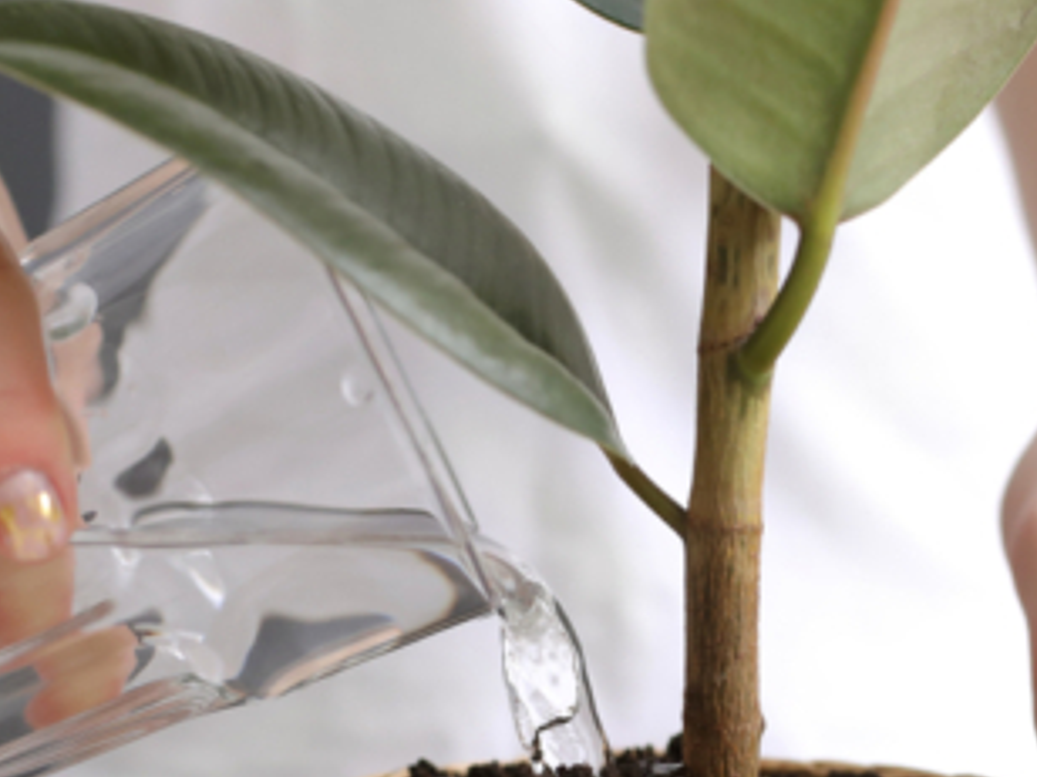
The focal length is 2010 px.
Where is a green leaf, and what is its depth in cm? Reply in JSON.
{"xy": [318, 190], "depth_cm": 32.9}
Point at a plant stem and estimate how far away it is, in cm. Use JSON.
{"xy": [728, 516], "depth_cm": 40.6}
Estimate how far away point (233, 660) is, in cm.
45.3
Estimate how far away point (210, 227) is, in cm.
42.2
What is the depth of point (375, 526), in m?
0.423
